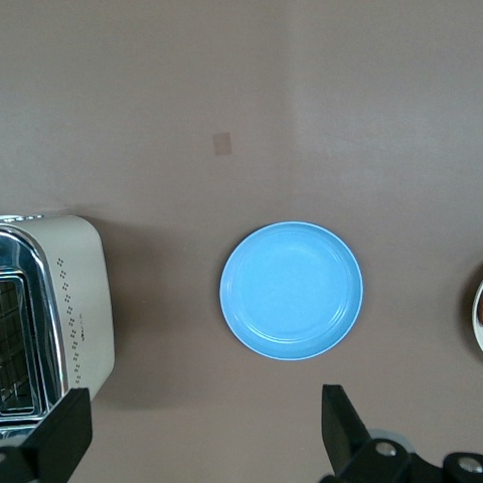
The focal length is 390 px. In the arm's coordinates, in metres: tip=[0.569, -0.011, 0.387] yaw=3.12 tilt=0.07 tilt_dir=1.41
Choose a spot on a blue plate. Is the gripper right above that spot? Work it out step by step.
Blue plate: pixel (292, 279)
Going straight down, the gripper lands at: (229, 246)
Error right in the picture ≈ 0.089 m
Error up in the picture ≈ -0.047 m
Picture right, in the arm's axes = (cos(yaw), sin(yaw)) = (cos(3.12), sin(3.12)) = (-1.000, 0.022)
Picture up, in the arm's axes = (-sin(yaw), cos(yaw)) = (-0.022, -1.000)
Move = error right · picture right + error up · picture up = 0.089 · (-1.000, 0.022) + (-0.047) · (-0.022, -1.000) = (-0.088, 0.049) m
New position = tip + move = (0.569, -0.011) + (-0.088, 0.049) = (0.481, 0.038) m
Length of the move = √((-0.088)² + 0.049²) = 0.101 m
Lined up (within 0.02 m)? 0.101 ≥ 0.02, so no
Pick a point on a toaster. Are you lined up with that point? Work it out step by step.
Toaster: pixel (30, 274)
Going straight down, the gripper lands at: (229, 246)
Error right in the picture ≈ -0.189 m
Error up in the picture ≈ 0.005 m (measured in the arm's xy plane; from this camera angle, the point appears below the landing spot)
Picture right, in the arm's axes = (cos(yaw), sin(yaw)) = (cos(3.12), sin(3.12)) = (-1.000, 0.022)
Picture up, in the arm's axes = (-sin(yaw), cos(yaw)) = (-0.022, -1.000)
Move = error right · picture right + error up · picture up = -0.189 · (-1.000, 0.022) + 0.005 · (-0.022, -1.000) = (0.189, -0.009) m
New position = tip + move = (0.569, -0.011) + (0.189, -0.009) = (0.758, -0.020) m
Length of the move = √(0.189² + (-0.009)²) = 0.189 m
Lined up (within 0.02 m)? 0.189 ≥ 0.02, so no
